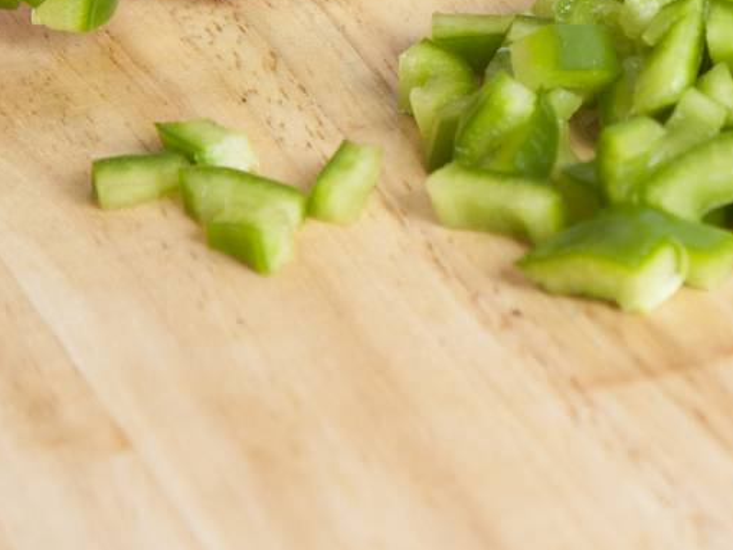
> I want to know how far the diced green pepper piece at (612, 261) is from the camera. [centimetres]
41.1
> please estimate depth for the spot at pixel (151, 449)
[centimetres]
39.7
> Range to the spot at pixel (104, 236), in centimetres?
42.4
> How far is the spot at pixel (288, 468) from where the picture was taken, in centimetres?
39.6
> Estimate the distance from the camera to the spot at pixel (163, 385). [centimetres]
40.5
